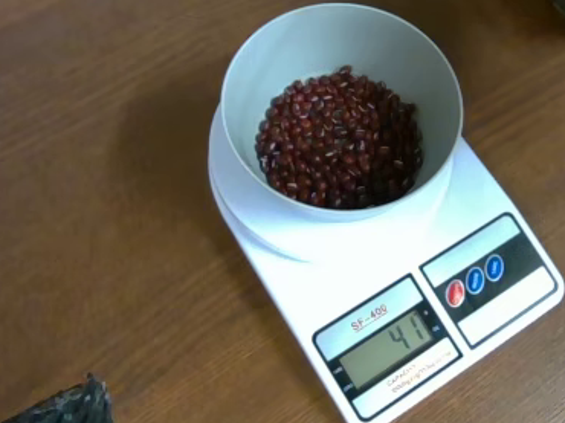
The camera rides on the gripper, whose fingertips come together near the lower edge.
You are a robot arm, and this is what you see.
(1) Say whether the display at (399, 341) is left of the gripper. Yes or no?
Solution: No
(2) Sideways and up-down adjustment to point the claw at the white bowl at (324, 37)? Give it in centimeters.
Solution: 1.4 cm left and 5.3 cm up to line up with the white bowl.
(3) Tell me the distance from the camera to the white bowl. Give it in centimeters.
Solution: It's roughly 27.6 cm from the lens.
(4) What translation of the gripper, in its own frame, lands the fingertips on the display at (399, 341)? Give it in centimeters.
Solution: The hand-frame displacement from the fingertips to the display at (399, 341) is 2.8 cm right, 10.0 cm down and 15.4 cm forward.
